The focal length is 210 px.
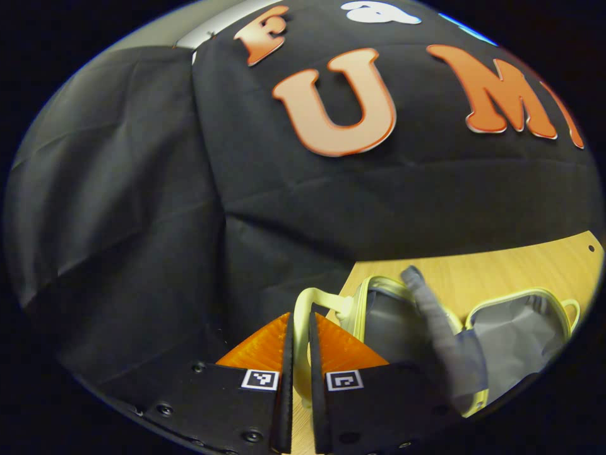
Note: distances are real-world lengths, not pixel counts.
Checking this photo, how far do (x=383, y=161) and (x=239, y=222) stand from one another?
565 millimetres

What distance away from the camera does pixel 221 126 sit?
1.944 feet

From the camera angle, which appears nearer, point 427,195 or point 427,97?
point 427,97

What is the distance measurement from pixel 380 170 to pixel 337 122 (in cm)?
18.6

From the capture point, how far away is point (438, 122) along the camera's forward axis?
0.365m

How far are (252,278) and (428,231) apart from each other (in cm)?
67.5

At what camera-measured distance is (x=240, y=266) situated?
0.785 meters

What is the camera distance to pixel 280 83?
447 mm

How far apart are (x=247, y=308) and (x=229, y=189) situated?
1.801 ft

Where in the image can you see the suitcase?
[405, 316]

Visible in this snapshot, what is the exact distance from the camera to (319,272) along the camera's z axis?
0.739 m

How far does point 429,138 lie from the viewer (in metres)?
0.404

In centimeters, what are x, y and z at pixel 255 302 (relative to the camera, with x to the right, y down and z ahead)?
(-19.6, 35.2, 77.1)

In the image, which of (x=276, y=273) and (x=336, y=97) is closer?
(x=336, y=97)

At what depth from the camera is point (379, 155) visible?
0.476 m

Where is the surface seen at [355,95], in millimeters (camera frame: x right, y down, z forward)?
(137, -392, 408)

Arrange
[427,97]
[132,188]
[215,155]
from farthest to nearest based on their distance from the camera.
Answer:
[215,155] > [132,188] > [427,97]

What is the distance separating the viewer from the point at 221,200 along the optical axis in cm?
74.1
